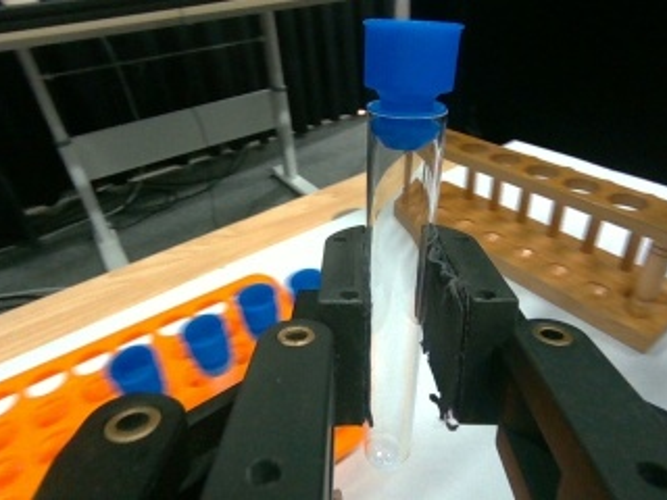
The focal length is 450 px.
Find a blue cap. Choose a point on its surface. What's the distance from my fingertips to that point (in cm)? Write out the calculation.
Where the fingertips would meet: pixel (392, 281), depth ≈ 11.4 cm
Blue cap: pixel (205, 338), depth ≈ 16.2 cm
Forward = object depth - fingertip depth = 16.2 - 11.4 = 4.8 cm
Right of the fingertips ≈ -6.3 cm
Down from the fingertips ≈ 2.4 cm
Distance = sqrt(forward^2 + right^2 + down^2) = sqrt(4.8^2 + (-6.3)^2 + 2.4^2) = 8.3 cm
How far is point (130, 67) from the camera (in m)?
1.69
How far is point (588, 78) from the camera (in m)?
0.96
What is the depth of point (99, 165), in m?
1.51
